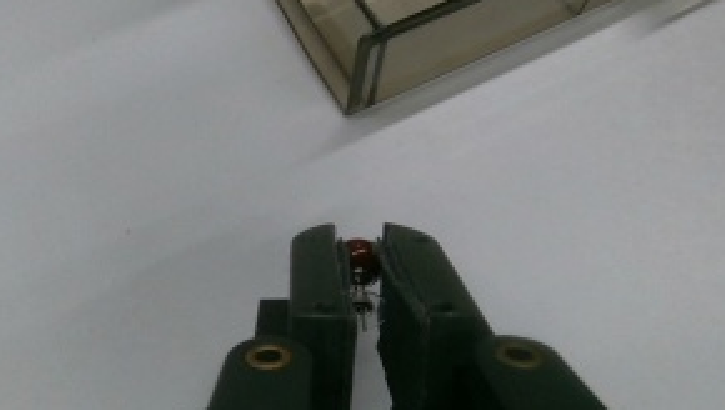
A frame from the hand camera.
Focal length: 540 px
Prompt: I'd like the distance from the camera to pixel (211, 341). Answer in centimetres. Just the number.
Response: 12.0

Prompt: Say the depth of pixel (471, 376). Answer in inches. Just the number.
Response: 2.8

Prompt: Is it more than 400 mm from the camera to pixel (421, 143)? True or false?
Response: false

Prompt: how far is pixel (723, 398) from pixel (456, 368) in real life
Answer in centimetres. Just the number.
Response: 9.0

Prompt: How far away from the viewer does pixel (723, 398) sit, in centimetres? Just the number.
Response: 12.9

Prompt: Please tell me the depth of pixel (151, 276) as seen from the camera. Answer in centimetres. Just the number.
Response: 12.5

